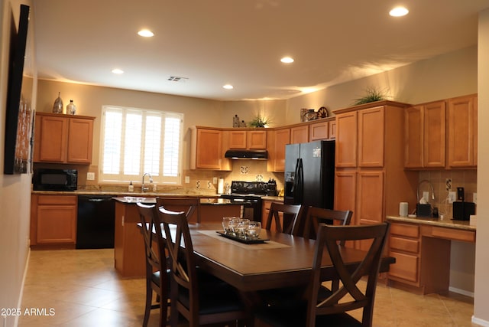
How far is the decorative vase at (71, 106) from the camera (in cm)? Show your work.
Edge pixels: (71, 99), (71, 114)
Physical size ≈ 26.3 cm
Size in the image = 114 - 99 = 15 px
Focal length ≈ 400 px
Distance from the camera = focal length × physical size / size in the image = 400 × 26.3 / 15 = 701.3 cm
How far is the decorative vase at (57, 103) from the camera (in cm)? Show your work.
Edge pixels: (59, 92), (57, 113)
Physical size ≈ 36.5 cm
Size in the image = √((59 - 57)² + (113 - 92)²) = 21 px
Distance from the camera = focal length × physical size / size in the image = 400 × 36.5 / 21 = 695.2 cm
